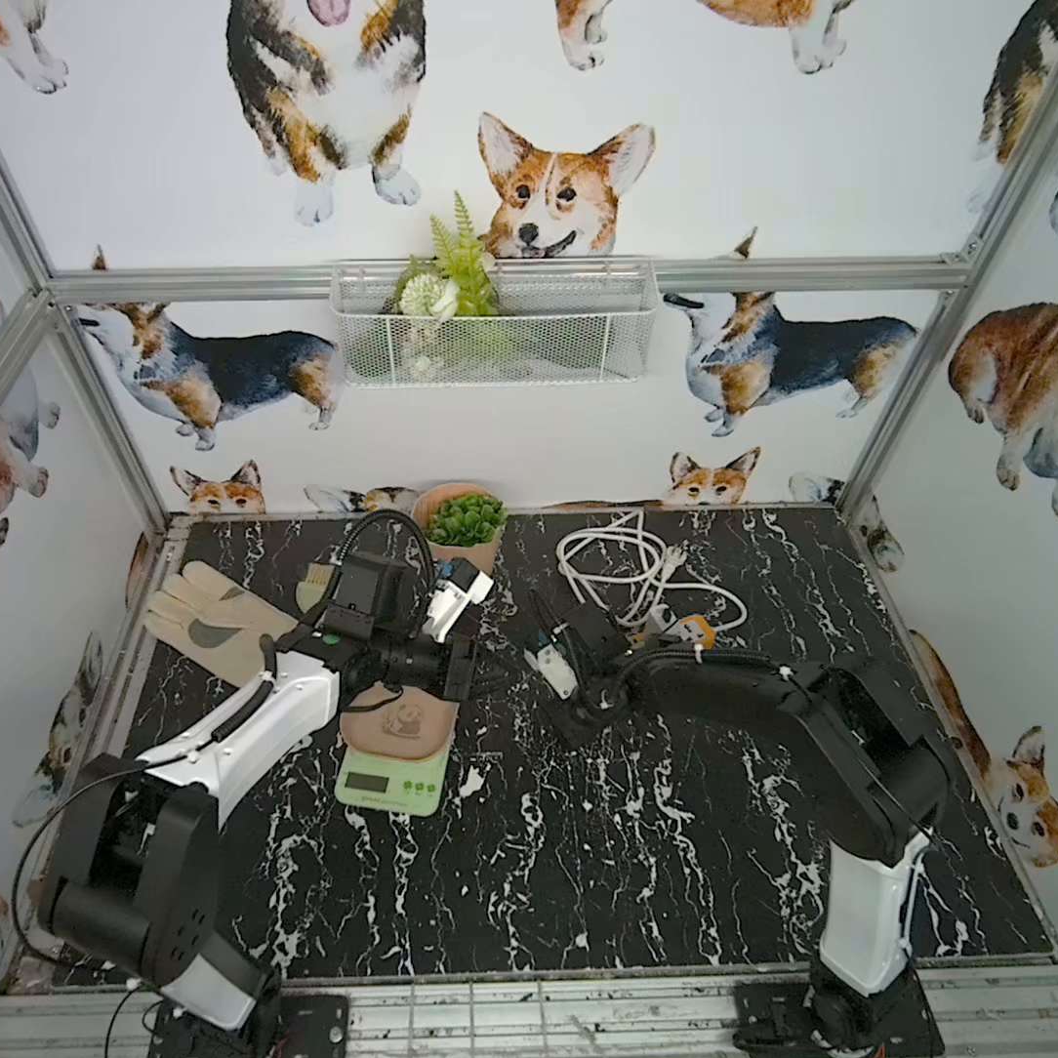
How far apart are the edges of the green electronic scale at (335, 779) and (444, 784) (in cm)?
13.9
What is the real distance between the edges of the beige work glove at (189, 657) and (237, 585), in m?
0.13
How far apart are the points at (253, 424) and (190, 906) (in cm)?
81.8
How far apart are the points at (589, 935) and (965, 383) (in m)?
0.88
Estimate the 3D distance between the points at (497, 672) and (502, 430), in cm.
47.0
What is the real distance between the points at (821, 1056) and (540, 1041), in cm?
28.3
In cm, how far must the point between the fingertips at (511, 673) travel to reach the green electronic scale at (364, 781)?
25.3
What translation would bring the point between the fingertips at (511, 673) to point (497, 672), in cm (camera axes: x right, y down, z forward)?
-1.6, 0.0, 1.1
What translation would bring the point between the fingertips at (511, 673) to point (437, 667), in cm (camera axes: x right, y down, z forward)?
-7.9, -1.5, -6.3
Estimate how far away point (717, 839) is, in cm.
88.8
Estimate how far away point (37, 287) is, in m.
0.92
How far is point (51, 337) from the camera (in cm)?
96.7
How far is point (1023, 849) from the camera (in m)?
0.91
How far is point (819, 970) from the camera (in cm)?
67.9
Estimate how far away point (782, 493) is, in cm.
127.6
